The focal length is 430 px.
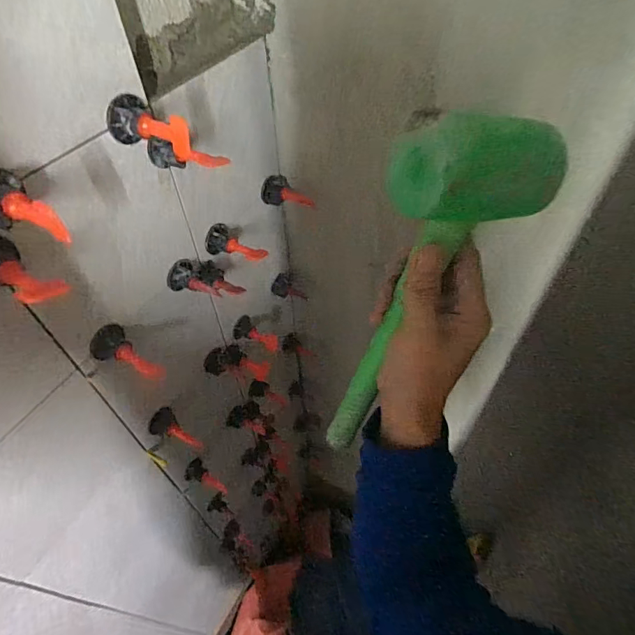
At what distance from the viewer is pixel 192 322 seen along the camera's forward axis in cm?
47.6

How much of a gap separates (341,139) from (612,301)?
29.4cm

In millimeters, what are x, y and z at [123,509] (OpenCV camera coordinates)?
(-219, 217, 492)

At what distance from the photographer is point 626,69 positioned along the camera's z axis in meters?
0.298

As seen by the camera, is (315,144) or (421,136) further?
(315,144)

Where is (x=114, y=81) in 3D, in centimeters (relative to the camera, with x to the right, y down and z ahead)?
(-13.5, -15.7, 28.8)

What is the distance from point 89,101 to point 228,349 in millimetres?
327

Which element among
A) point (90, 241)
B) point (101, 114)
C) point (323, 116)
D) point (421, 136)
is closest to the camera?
point (421, 136)

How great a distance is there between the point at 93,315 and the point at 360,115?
11.63 inches

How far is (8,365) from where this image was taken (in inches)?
11.73

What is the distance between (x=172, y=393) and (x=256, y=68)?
0.346m

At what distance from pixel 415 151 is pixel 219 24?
0.259 metres

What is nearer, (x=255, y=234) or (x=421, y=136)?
(x=421, y=136)

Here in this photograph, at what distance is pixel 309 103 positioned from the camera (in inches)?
17.03

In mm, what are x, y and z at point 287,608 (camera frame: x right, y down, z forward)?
(-88, 843, 1256)

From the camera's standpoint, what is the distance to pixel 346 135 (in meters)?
0.433

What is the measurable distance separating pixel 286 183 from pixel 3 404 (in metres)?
0.360

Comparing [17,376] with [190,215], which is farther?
[190,215]

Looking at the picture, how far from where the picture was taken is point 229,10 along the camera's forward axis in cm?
38.7

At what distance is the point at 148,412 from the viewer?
0.465 metres

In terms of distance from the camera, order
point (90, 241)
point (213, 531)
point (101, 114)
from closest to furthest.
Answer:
point (101, 114) < point (90, 241) < point (213, 531)

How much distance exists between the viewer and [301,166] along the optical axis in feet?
1.628

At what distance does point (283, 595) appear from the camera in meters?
1.244
